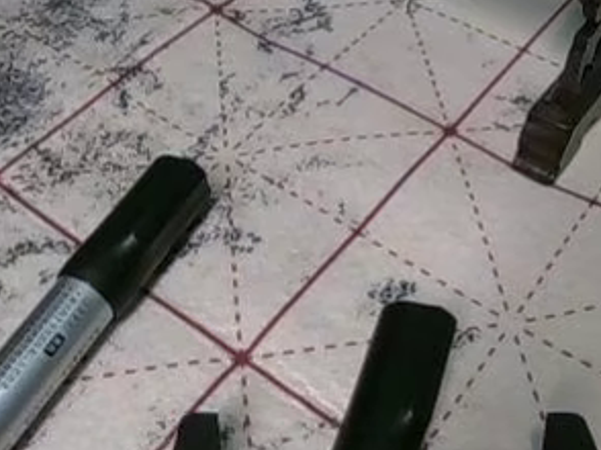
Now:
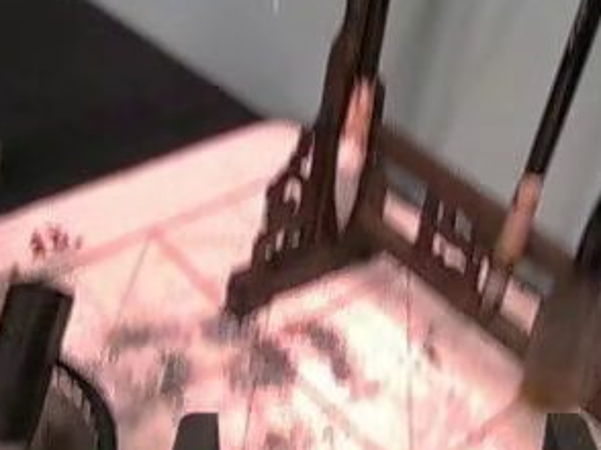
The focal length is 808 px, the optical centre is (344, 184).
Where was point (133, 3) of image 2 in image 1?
out of view
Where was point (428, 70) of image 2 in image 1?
out of view
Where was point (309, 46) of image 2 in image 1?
out of view
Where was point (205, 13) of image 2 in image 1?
out of view
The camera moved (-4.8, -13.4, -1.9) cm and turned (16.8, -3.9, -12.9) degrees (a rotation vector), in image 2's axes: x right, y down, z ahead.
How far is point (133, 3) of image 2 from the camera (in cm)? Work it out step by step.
In image 1: out of view, so can't triangulate
Depth by eye ≈ 81.7 cm
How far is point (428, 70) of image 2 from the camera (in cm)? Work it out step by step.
In image 1: out of view, so can't triangulate
Depth by eye ≈ 59.3 cm
